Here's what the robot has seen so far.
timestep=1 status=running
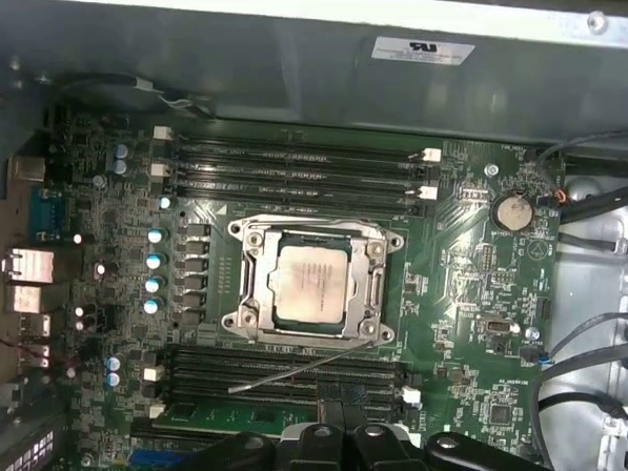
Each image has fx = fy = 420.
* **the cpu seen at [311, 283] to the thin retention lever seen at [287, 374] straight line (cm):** 5.8
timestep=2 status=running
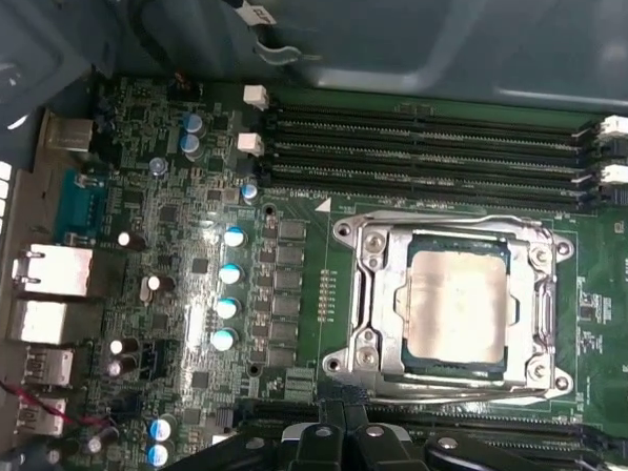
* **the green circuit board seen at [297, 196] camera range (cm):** 18.2
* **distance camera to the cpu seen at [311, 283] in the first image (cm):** 24.2
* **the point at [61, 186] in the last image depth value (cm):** 16.8
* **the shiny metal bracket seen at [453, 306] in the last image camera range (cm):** 16.8
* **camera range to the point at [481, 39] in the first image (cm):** 9.9
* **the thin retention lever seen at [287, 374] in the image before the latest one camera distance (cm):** 25.0
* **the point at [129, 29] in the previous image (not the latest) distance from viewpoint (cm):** 13.8
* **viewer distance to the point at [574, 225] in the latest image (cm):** 18.2
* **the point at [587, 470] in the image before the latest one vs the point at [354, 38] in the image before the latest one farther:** point at [587, 470] in the image before the latest one
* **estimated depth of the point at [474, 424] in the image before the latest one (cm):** 25.4
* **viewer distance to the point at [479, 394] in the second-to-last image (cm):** 25.4
